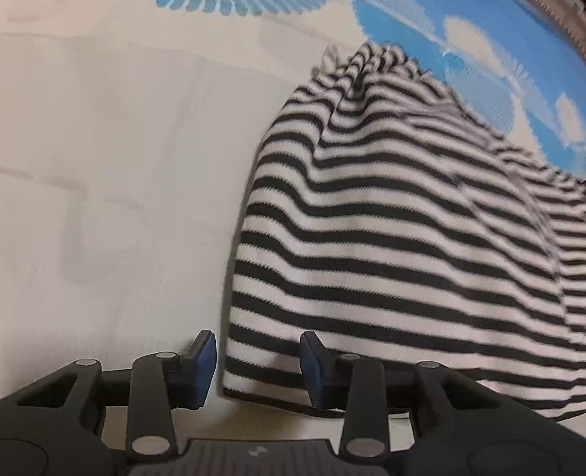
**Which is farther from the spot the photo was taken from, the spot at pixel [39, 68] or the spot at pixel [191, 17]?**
the spot at pixel [191, 17]

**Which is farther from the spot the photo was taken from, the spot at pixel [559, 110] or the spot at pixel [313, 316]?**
the spot at pixel [559, 110]

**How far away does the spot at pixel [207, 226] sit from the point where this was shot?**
approximately 0.205 m

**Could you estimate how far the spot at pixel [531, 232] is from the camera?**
approximately 0.232 m

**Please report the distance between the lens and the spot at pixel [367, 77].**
approximately 0.236 m

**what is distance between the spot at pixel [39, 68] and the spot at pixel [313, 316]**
approximately 0.251 m

